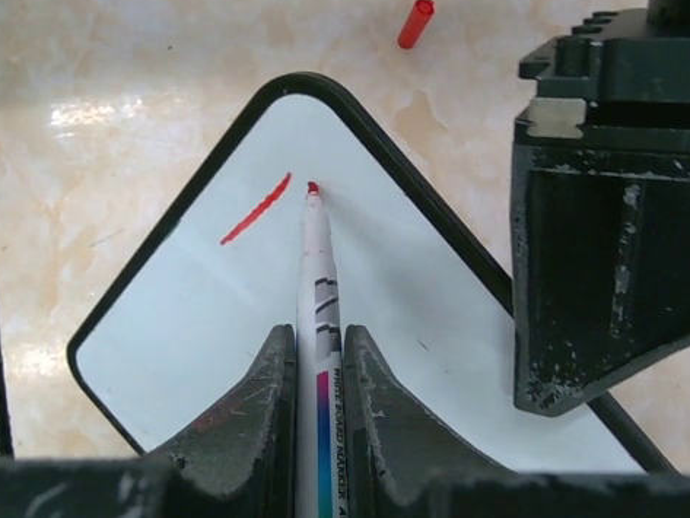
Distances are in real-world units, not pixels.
The point at <8, 327> and the point at <492, 22> sit about 328 mm from each other.
Measured from the camera, the point at <403, 25> is 379 mm away.
Seen from the camera, of the point at <492, 22> and the point at <19, 193> the further one is the point at <492, 22>.
